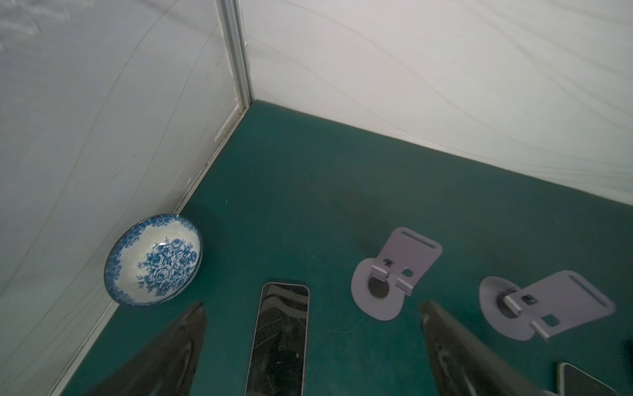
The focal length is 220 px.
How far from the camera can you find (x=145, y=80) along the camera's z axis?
31.5 centimetres

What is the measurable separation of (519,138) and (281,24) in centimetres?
51.2

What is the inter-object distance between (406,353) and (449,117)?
0.410 meters

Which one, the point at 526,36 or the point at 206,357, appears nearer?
the point at 206,357

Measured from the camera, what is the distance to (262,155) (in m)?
0.468

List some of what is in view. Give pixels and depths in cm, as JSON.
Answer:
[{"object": "blue-patterned bowl", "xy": [154, 260], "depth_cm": 33.9}]

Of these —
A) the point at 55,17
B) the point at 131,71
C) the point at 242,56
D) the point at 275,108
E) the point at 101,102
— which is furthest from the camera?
the point at 275,108

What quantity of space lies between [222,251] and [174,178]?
16.4cm

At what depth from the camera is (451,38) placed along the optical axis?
35.1 centimetres

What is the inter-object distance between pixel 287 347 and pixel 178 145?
36.0 centimetres

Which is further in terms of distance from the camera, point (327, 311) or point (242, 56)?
point (242, 56)

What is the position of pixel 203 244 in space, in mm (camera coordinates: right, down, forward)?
(-181, 83, 367)

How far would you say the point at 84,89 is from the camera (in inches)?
9.78

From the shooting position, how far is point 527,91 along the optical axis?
14.97 inches

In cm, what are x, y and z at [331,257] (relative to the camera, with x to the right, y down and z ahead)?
(3.0, 10.3, 36.9)

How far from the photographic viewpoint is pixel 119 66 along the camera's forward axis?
10.90 inches

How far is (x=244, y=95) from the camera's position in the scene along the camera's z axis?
52.4cm

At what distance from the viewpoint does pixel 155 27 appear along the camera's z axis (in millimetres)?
309
